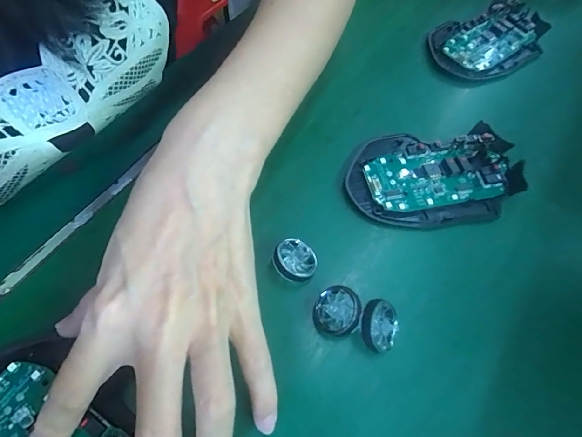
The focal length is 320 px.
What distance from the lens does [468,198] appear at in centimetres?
21.3

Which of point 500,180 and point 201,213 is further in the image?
point 500,180

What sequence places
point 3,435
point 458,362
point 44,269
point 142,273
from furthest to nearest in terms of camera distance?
point 458,362, point 44,269, point 3,435, point 142,273

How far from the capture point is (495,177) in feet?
0.70

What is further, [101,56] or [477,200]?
[477,200]

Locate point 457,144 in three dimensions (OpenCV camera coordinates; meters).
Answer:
(0.115, -0.051, 0.224)

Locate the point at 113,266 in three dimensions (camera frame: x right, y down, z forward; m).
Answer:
(-0.071, 0.019, 0.130)

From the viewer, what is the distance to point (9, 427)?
15.2 cm

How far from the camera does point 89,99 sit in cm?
17.9

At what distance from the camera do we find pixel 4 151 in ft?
0.55

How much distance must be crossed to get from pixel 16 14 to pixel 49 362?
6.20 inches

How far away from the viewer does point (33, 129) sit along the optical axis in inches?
6.85

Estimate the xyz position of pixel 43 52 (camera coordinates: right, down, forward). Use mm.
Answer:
(-119, -80, 157)

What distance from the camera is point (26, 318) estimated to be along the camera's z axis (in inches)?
7.03

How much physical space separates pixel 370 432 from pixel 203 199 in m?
0.54

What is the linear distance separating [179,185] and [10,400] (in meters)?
0.14

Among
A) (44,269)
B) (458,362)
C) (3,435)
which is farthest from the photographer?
(458,362)

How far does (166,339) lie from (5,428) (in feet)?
0.34

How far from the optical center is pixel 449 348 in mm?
486

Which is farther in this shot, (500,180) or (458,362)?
(458,362)

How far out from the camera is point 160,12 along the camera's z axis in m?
0.19

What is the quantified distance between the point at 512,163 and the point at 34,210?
33.2 centimetres

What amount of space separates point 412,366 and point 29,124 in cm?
56.8
